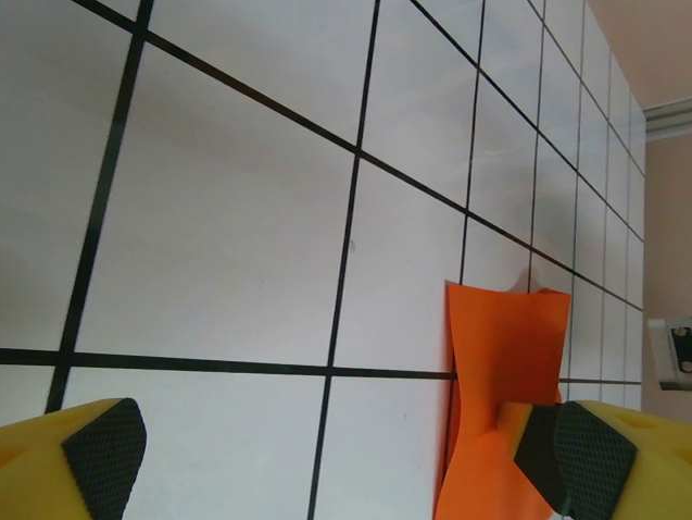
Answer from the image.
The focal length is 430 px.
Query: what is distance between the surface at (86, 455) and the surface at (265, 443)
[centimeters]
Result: Approximately 9.2 centimeters.
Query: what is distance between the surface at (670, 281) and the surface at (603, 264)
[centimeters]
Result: Approximately 26.6 centimeters.
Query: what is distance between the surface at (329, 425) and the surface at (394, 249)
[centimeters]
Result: Approximately 8.9 centimeters.
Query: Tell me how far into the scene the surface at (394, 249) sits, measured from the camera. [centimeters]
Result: The camera is 21.7 centimeters from the surface at (394, 249).
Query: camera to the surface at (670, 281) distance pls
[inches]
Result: Depth: 25.4 inches.
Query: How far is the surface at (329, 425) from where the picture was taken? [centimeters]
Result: Roughly 18.3 centimeters from the viewpoint.
